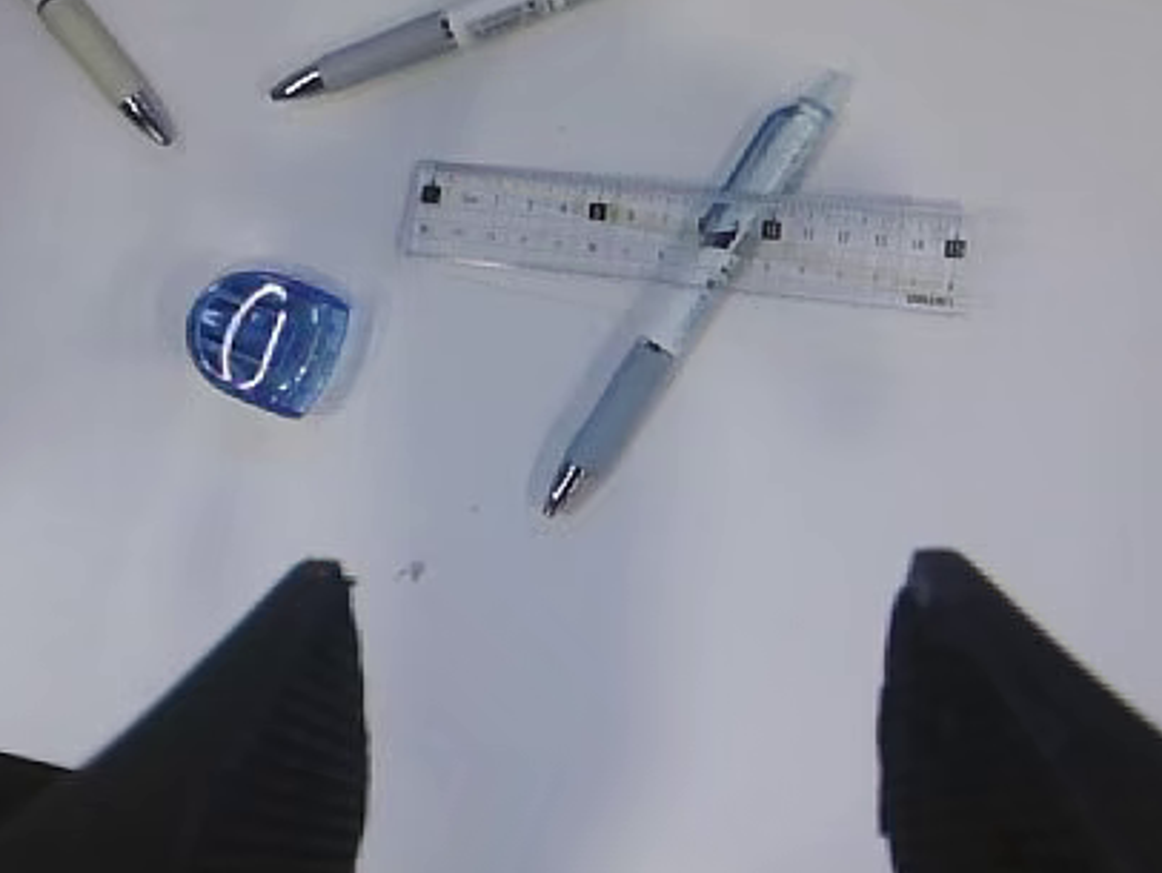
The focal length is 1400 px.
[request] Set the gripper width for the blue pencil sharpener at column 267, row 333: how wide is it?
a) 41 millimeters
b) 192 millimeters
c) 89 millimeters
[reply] a) 41 millimeters
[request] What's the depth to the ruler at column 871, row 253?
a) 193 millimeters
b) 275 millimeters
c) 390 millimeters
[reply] c) 390 millimeters
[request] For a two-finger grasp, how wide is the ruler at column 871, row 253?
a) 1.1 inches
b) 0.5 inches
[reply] a) 1.1 inches
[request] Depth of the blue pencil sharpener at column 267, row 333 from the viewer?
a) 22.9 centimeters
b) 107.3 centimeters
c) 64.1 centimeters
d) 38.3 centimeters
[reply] d) 38.3 centimeters
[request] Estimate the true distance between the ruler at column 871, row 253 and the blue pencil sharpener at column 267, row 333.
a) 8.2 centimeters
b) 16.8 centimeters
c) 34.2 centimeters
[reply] b) 16.8 centimeters
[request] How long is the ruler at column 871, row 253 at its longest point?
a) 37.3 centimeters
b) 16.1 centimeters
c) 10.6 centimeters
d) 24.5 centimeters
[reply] b) 16.1 centimeters
